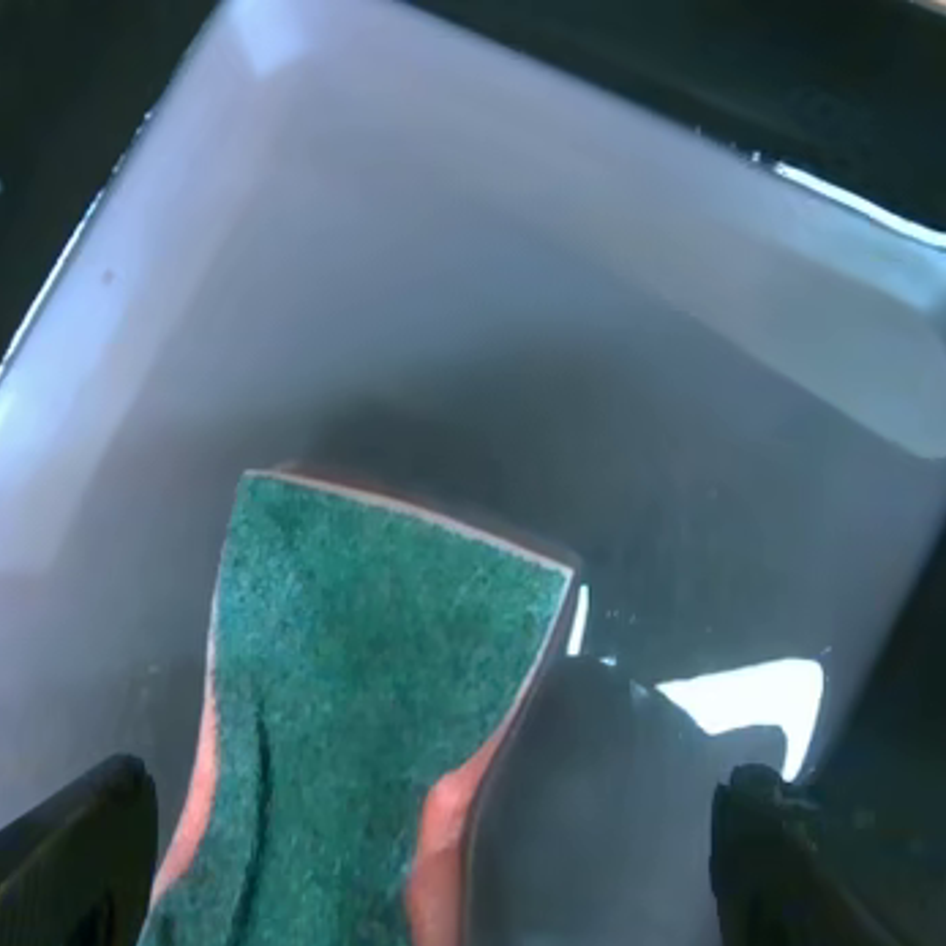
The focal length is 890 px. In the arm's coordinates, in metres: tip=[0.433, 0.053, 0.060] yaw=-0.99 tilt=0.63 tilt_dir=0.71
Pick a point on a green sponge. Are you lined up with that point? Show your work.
Green sponge: pixel (388, 612)
Going straight down, the gripper lands at: (453, 763)
Gap right in the picture ≈ -0.010 m
Gap up in the picture ≈ 0.022 m
Picture right, in the arm's axes = (cos(yaw), sin(yaw)) = (cos(-0.99), sin(-0.99)) = (0.549, -0.836)
Picture up, in the arm's axes = (-sin(yaw), cos(yaw)) = (0.836, 0.549)
Move = gap right × picture right + gap up × picture up = -0.010 × (0.549, -0.836) + 0.022 × (0.836, 0.549) = (0.013, 0.020) m
New position = tip + move = (0.433, 0.053) + (0.013, 0.020) = (0.446, 0.073) m
Length of the move = √(0.013² + 0.020²) = 0.024 m
Lined up (within 0.02 m)? 0.024 ≥ 0.02, so no
